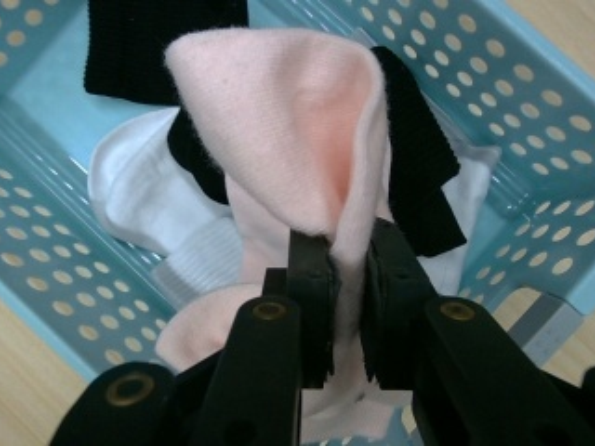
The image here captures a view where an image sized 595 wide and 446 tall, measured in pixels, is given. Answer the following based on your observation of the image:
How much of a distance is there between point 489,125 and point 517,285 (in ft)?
0.274

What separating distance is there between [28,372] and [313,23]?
26.6 centimetres

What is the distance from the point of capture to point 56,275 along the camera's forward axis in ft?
0.611

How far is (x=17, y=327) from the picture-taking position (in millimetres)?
244

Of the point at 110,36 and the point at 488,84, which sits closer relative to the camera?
the point at 488,84

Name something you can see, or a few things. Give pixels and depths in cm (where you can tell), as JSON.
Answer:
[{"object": "pink sock", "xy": [302, 119]}, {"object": "white sock", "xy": [134, 210], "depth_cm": 22.6}]

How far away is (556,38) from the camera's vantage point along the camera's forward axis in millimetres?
224

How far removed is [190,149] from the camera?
205 millimetres

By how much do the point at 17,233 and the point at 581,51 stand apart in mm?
309

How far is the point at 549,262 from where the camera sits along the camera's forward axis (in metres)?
0.167

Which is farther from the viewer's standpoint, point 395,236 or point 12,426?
point 12,426

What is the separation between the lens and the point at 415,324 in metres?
0.074

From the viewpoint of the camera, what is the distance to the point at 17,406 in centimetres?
24.5

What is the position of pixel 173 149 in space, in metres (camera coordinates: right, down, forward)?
(-0.066, -0.039, 0.216)

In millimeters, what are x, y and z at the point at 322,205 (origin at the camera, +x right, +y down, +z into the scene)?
(6, -4, 93)

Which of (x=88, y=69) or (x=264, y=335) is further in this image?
(x=88, y=69)

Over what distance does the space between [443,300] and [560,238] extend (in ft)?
0.433

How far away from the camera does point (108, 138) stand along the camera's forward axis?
8.88 inches
